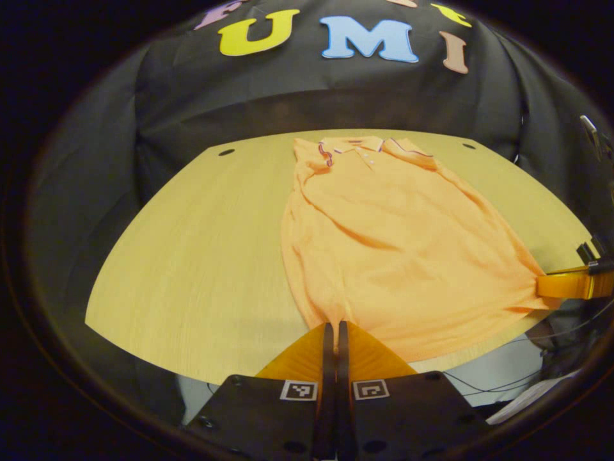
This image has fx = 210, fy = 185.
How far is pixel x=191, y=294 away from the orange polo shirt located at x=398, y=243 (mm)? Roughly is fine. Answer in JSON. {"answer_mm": 256}
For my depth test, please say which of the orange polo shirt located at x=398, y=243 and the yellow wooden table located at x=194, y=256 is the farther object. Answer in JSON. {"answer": "yellow wooden table"}
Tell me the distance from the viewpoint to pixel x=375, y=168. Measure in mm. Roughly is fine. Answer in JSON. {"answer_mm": 384}
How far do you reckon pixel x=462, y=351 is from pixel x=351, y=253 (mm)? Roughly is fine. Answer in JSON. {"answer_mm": 169}
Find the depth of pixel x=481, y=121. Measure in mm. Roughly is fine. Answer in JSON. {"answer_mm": 530}
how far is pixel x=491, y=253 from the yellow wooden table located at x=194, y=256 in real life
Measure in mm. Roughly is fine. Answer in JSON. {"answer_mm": 399}
